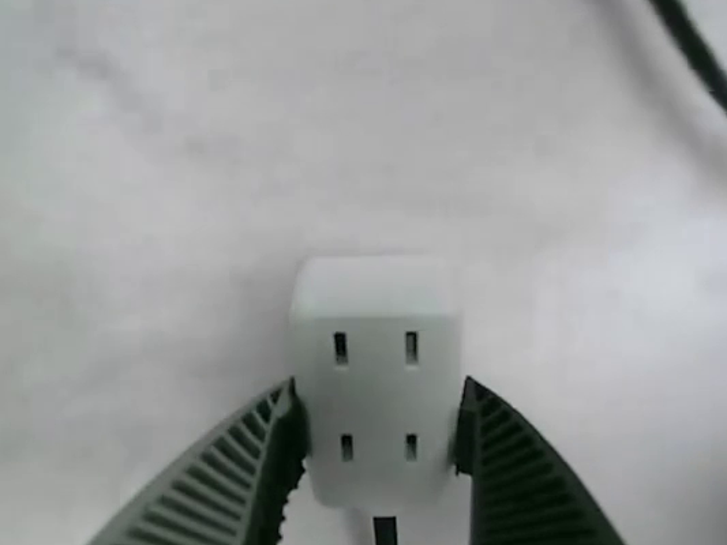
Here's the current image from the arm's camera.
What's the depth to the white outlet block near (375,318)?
0.099 m.
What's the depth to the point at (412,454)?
0.112 m.
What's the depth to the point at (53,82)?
0.084 m.
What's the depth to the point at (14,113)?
0.087 m.
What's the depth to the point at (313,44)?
0.083 m.
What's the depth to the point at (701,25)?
0.085 m.
